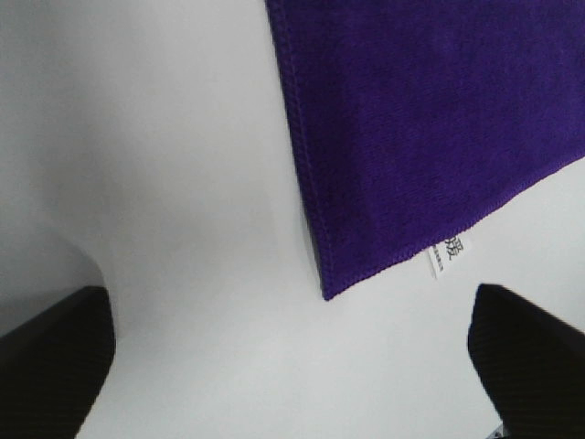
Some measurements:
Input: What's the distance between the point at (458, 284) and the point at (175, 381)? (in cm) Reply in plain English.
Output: Straight line: 12.7 cm.
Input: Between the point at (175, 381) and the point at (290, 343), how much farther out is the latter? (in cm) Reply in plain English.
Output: The point at (290, 343) sits 2.0 cm further back.
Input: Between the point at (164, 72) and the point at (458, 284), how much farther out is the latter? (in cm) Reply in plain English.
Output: It's 8.5 cm farther away.
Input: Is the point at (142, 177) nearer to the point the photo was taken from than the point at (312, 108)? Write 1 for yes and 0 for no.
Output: 1
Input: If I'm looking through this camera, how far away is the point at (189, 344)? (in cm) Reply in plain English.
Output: Its depth is about 13.4 cm.
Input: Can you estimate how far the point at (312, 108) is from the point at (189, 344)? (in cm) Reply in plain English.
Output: About 8.0 cm apart.
